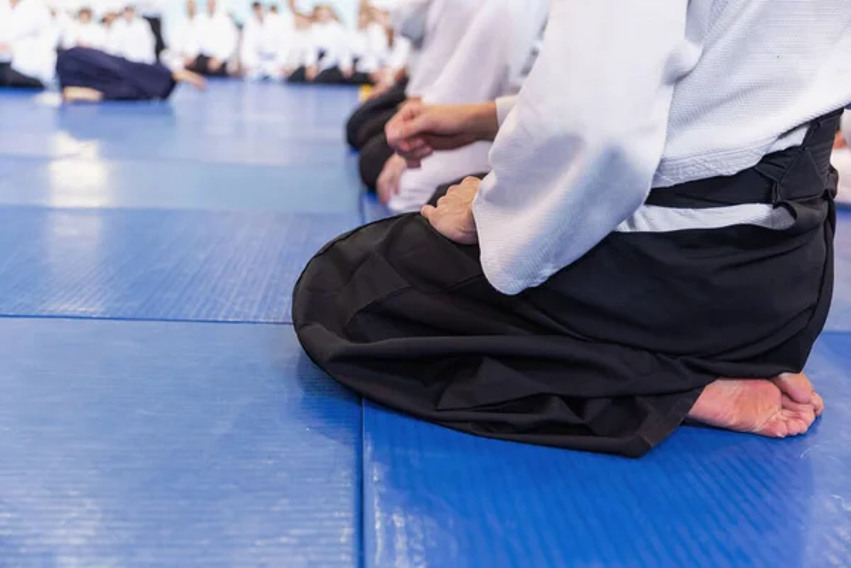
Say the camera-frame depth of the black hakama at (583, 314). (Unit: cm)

Around 140.6 centimeters

